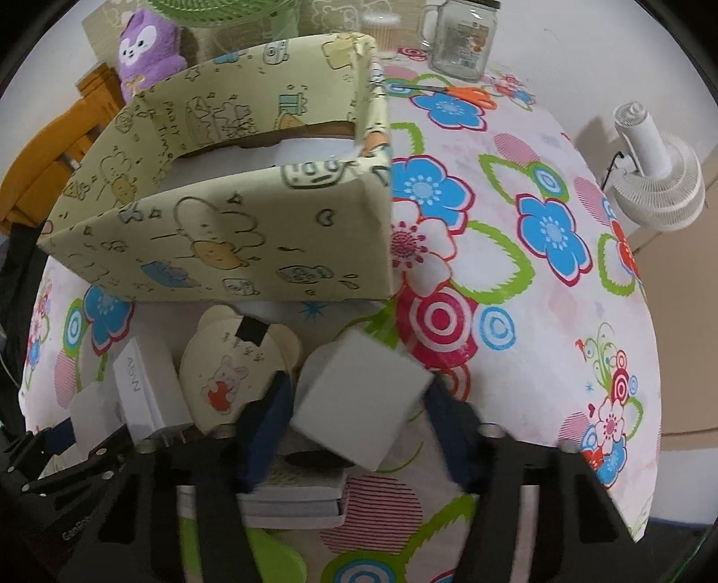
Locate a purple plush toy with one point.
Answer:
(148, 49)

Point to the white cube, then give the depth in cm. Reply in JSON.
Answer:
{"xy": [359, 399], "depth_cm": 9.9}

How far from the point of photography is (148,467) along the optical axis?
0.165 feet

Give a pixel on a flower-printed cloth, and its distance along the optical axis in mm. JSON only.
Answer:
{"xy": [538, 277], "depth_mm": 161}

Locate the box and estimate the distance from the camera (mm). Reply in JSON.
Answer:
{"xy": [224, 237], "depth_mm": 84}

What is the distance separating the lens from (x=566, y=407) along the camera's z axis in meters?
0.133

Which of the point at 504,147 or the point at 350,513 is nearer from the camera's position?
the point at 350,513

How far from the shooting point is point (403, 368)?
0.103m

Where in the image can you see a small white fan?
[654,179]

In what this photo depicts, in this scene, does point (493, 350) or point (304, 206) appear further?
point (493, 350)

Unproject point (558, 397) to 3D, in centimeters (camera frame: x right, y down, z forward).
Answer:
(12.9, 5.8, 13.5)

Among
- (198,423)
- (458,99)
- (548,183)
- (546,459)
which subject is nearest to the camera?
(546,459)

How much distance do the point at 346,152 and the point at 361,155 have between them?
143mm

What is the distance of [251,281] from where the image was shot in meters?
0.119

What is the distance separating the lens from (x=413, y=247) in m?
0.169

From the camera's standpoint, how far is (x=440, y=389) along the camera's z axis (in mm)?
96

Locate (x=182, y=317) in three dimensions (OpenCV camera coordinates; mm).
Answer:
(-115, 7, 157)

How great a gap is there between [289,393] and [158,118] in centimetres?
24.0

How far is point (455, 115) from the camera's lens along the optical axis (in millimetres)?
222

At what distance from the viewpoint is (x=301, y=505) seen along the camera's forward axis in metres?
0.087

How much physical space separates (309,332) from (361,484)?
0.090 metres

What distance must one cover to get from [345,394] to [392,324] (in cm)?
6.4
